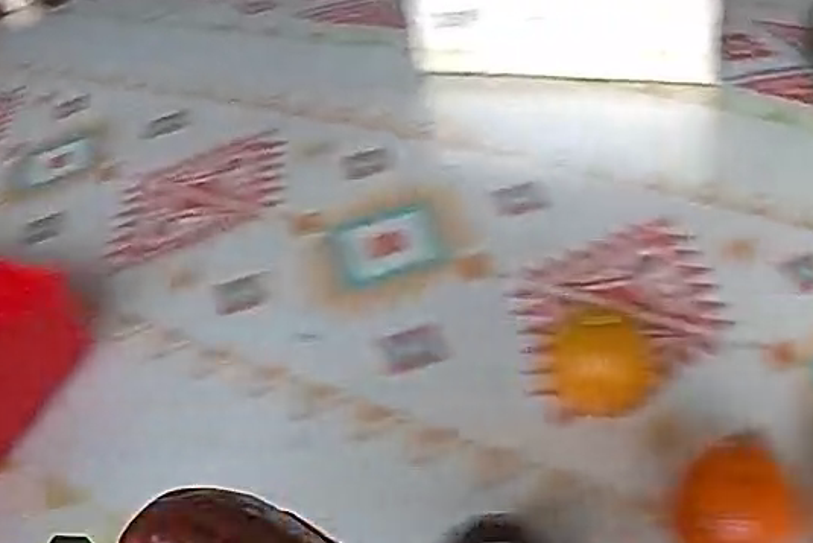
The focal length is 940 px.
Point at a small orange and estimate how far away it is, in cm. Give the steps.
Location: (596, 358)
Edge pixels: (601, 306), (601, 415)
Apparent size = 415 - 306 = 109 px
Actual size: about 3.1 cm
Distance from the camera = focal length * actual size / apparent size = 940 * 3.1 / 109 = 26.7 cm
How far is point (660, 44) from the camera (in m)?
0.380
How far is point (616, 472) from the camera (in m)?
0.253
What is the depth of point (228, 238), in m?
0.372
